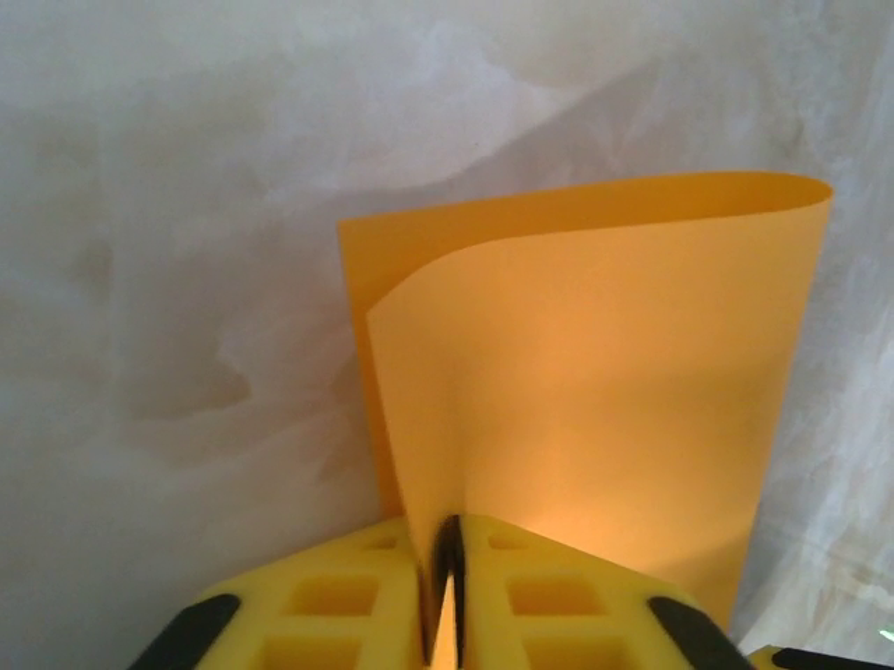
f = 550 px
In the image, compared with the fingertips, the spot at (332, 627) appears lower.
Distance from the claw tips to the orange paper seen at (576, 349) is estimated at 4.3 cm.
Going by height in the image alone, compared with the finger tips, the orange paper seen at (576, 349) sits higher.
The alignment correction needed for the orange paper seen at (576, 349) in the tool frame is 2.6 cm right and 2.3 cm up.
